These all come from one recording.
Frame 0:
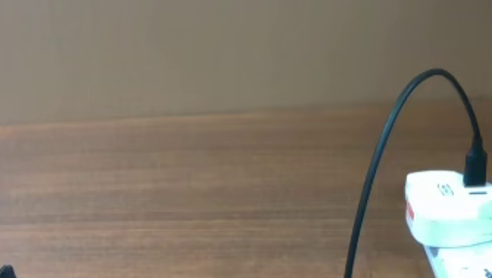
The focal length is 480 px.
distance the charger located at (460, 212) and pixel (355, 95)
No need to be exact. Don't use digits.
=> three hundred eighteen millimetres
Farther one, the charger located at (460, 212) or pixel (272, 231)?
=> pixel (272, 231)
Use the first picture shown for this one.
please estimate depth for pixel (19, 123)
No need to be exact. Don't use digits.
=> six hundred sixty-eight millimetres
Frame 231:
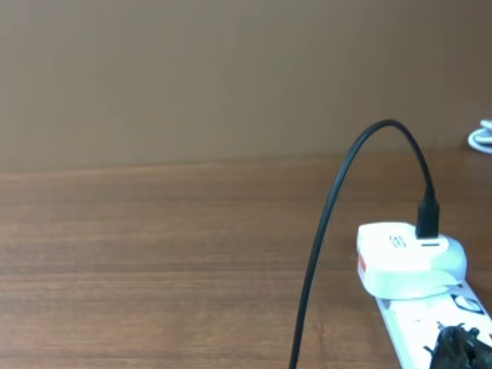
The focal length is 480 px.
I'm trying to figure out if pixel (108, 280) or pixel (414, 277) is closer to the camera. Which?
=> pixel (414, 277)
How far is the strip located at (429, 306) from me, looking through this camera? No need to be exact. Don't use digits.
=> three hundred thirty-seven millimetres
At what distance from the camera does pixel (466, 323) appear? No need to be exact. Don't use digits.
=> three hundred twenty-four millimetres
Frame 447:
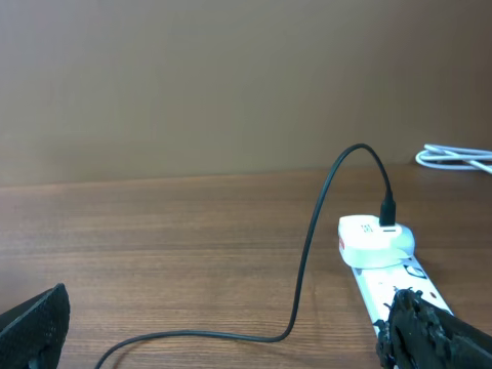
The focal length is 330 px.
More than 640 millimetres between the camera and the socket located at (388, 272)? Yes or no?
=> no
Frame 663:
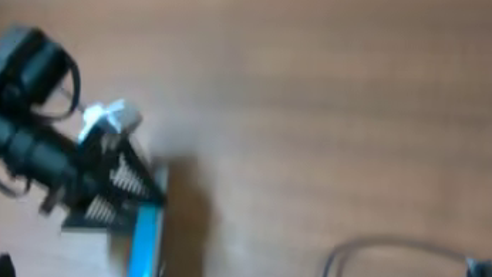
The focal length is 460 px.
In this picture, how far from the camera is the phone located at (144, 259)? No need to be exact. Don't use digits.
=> four hundred sixty-four millimetres
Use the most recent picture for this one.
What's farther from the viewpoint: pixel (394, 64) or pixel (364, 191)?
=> pixel (394, 64)
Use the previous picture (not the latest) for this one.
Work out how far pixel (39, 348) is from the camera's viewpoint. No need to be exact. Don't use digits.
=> seventy-nine millimetres
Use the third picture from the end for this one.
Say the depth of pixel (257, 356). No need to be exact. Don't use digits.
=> three hundred thirty-three millimetres
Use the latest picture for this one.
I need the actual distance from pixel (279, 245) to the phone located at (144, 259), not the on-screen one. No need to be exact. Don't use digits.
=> one hundred thirty-five millimetres
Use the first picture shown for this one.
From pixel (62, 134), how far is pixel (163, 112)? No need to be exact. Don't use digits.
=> one hundred thirty-four millimetres
